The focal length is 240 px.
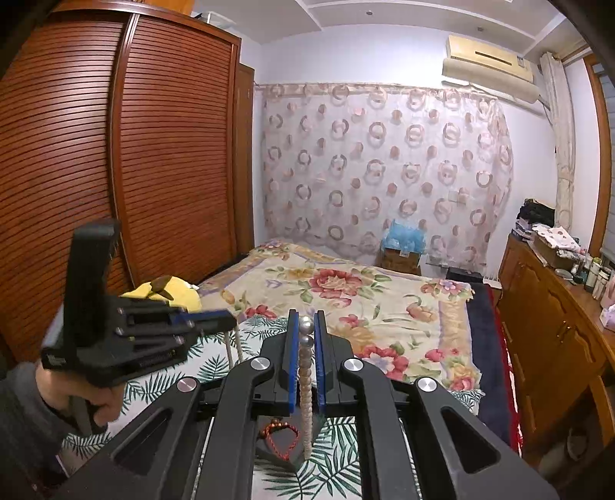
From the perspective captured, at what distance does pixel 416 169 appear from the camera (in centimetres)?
170.3

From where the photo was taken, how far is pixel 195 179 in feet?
3.424

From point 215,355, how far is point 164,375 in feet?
0.388

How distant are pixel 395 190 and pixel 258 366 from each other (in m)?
2.026

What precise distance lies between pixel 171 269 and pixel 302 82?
193.8cm

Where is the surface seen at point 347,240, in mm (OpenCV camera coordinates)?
(381, -175, 2164)

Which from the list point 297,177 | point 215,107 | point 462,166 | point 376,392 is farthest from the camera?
point 297,177

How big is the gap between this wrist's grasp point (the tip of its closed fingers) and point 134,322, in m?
0.164

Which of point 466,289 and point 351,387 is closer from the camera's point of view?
point 351,387

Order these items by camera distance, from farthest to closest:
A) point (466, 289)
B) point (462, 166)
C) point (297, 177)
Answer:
point (297, 177) > point (462, 166) > point (466, 289)

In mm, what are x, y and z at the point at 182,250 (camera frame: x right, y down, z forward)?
(-611, -46, 1058)

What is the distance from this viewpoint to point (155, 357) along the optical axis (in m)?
0.127

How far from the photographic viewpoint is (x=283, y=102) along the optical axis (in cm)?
187.6

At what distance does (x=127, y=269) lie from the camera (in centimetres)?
79.4

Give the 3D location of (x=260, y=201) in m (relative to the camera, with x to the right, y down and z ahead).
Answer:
(-0.471, -0.601, 2.357)

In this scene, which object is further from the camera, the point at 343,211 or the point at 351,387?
the point at 343,211

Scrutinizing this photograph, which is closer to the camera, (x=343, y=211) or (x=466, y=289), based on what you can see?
(x=466, y=289)

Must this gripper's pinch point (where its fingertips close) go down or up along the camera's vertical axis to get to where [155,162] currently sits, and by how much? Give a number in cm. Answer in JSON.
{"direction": "up", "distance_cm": 44.9}

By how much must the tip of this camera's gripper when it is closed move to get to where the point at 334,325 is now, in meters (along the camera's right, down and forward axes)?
(0.114, 0.227, 0.790)

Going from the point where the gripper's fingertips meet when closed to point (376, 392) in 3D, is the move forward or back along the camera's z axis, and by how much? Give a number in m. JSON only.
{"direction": "back", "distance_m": 0.065}

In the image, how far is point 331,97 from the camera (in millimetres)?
1715

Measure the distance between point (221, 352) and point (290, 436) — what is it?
0.228 meters

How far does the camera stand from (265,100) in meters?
1.928

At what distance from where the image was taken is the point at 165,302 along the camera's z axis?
0.207 metres

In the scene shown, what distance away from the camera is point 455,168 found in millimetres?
1542

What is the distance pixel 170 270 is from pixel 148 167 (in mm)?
489

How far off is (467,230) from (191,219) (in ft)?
6.586
